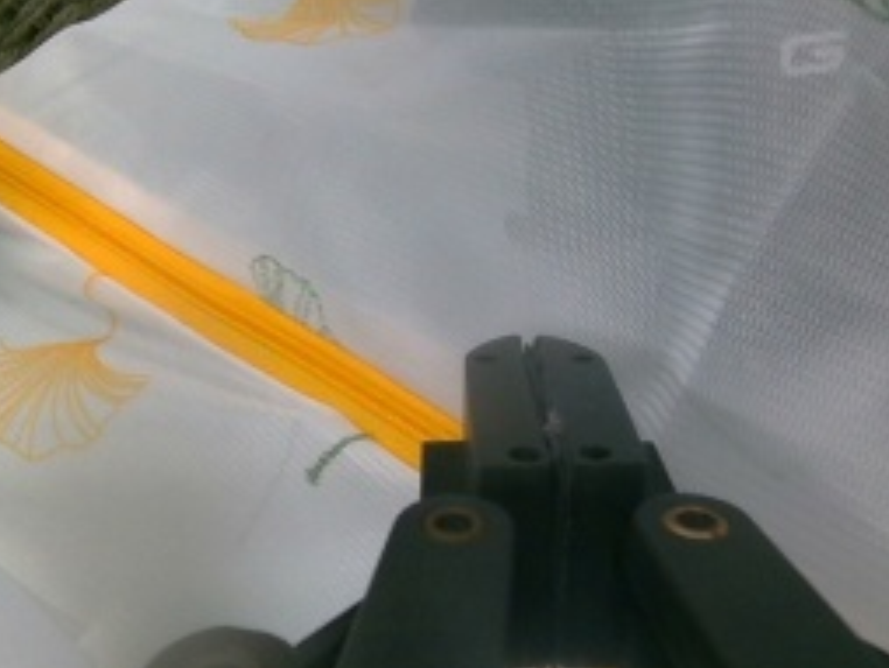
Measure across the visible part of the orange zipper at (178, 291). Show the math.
Actual size ~ 1.5 cm
Endpoints: (166, 313), (199, 259)
Size in the image = sqrt((199 - 166)**2 + (313 - 259)**2) = 63 px
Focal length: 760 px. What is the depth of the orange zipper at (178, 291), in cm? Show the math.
Distance = focal length * actual size / size in the image = 760 * 1.5 / 63 = 18.1 cm
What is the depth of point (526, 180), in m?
0.171
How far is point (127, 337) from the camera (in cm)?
18.4
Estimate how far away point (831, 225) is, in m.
0.149
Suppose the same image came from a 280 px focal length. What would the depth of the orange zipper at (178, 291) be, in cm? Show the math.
Distance = focal length * actual size / size in the image = 280 * 1.5 / 63 = 6.7 cm
